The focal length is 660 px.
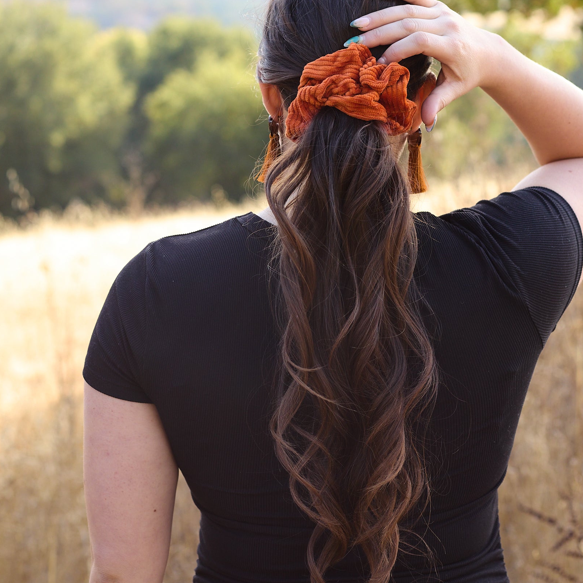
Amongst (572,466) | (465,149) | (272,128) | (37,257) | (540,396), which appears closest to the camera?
(272,128)

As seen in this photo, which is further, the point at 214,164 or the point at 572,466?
the point at 214,164

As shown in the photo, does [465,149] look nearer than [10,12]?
Yes

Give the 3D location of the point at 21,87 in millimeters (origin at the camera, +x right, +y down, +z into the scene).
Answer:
(-11421, -8651, 27353)

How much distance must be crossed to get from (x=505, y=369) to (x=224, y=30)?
134ft

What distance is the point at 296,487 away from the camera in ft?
3.13

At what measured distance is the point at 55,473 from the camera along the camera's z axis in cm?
276

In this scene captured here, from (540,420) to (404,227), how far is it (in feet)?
6.99

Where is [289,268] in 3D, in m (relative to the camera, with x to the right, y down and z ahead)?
(0.00, -0.03, 0.91)

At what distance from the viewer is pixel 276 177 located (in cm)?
97

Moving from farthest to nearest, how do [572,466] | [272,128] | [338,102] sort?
1. [572,466]
2. [272,128]
3. [338,102]

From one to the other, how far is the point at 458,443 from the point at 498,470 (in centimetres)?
12

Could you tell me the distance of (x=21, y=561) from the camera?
2.60m

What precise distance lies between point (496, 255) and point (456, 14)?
1.29 ft

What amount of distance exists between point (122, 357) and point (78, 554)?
194 centimetres

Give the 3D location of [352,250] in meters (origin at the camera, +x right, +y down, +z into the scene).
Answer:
(0.09, -0.06, 0.94)

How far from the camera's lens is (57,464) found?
280cm

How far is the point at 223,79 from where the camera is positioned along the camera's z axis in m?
30.6

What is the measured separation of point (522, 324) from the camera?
0.99 metres

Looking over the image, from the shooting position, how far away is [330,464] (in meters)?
0.94

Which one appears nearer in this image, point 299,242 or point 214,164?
point 299,242

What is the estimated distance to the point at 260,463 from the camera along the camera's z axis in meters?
0.96

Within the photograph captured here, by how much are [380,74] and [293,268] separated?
11.7 inches
